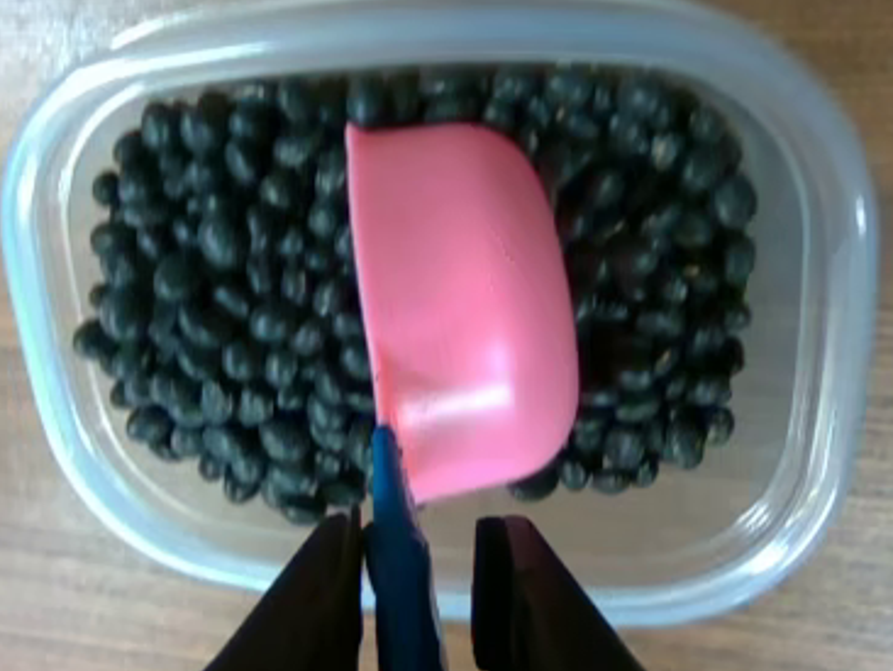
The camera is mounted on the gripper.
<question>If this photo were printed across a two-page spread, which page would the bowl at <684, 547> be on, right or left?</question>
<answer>right</answer>
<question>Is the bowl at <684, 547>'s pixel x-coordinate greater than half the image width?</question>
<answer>yes</answer>
